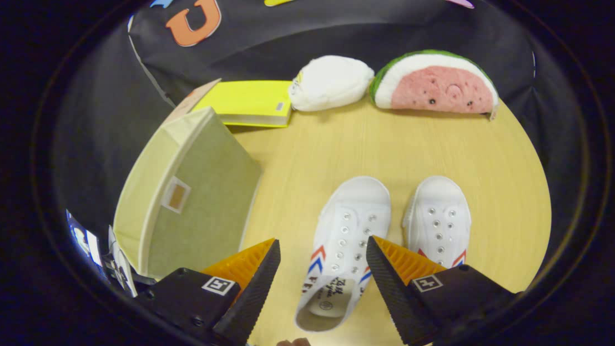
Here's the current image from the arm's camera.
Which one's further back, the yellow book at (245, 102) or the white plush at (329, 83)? The yellow book lies farther out.
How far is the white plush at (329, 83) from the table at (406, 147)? About 19.8 cm.
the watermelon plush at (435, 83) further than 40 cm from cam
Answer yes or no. no
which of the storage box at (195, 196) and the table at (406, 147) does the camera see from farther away It would be the table.
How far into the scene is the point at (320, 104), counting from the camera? I'd say 33.9 cm.
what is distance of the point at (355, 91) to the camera About 31.0 cm from the camera.
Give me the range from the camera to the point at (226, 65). Estimated at 51.9 cm.
